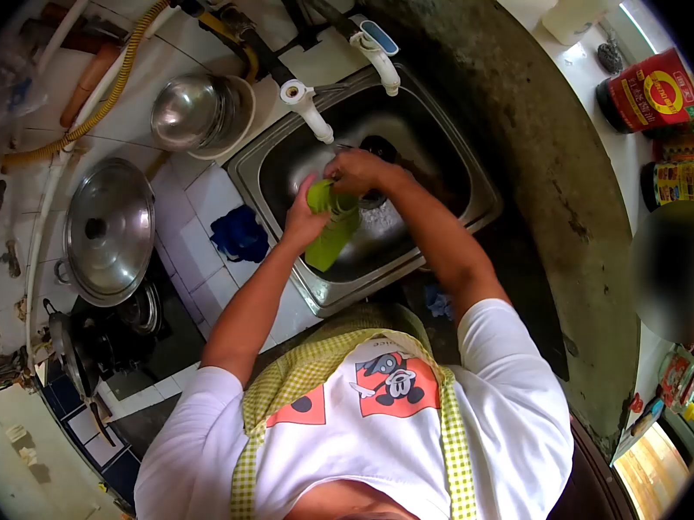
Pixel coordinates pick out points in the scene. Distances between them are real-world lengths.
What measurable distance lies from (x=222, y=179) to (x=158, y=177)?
0.788 ft

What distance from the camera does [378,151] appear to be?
57.3 centimetres

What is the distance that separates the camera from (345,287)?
0.566m

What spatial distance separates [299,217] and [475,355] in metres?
0.331

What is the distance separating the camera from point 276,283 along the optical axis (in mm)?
397

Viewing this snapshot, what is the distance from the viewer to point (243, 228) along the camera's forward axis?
1.813 ft

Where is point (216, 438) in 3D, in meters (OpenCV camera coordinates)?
(-0.110, 0.153, 0.170)

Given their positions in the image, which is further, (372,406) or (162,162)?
(162,162)

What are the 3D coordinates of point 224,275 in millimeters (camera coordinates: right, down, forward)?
(-297, 37, 602)

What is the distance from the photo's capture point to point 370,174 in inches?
15.21

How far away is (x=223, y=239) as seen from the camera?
548mm

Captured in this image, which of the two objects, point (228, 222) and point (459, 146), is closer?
point (459, 146)

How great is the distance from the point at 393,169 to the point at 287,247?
20.5 cm

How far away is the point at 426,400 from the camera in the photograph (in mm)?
197

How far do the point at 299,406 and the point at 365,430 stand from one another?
0.065 m

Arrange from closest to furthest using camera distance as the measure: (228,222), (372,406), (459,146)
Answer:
(372,406) → (459,146) → (228,222)

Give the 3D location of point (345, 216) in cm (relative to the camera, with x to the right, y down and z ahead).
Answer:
(-0.3, -9.7, 58.7)

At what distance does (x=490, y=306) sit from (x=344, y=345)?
16.2cm

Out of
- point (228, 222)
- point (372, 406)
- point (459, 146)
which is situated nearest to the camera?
point (372, 406)

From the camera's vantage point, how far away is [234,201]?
0.556 meters

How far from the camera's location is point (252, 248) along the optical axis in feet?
1.796

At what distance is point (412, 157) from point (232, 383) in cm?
63.0
